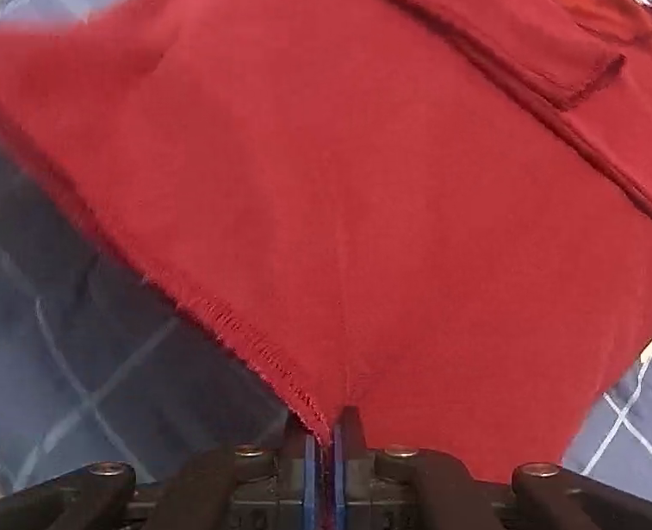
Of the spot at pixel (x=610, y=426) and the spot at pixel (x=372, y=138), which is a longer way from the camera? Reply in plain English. Looks like the spot at pixel (x=372, y=138).
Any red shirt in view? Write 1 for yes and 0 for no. 1
